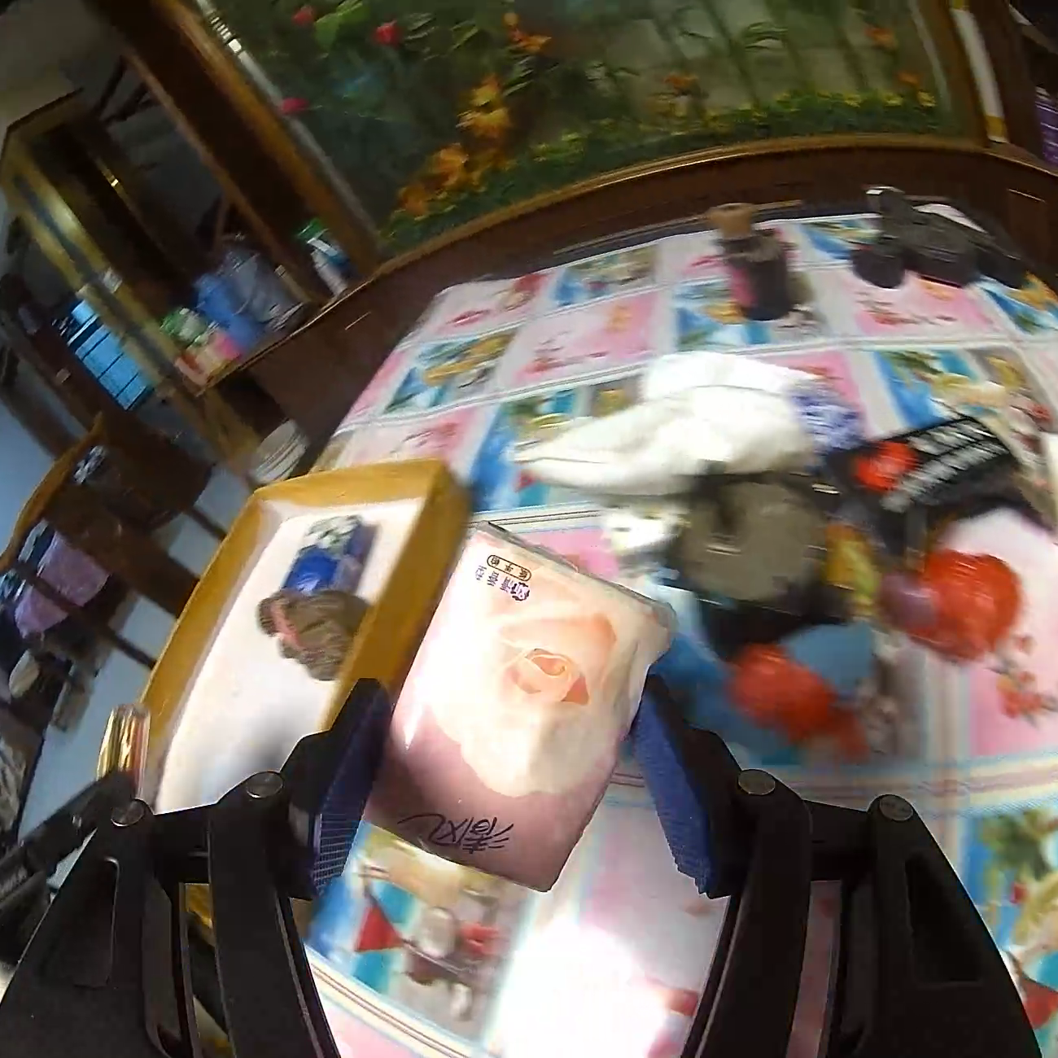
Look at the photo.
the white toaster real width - Not found.
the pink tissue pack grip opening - 47 millimetres.
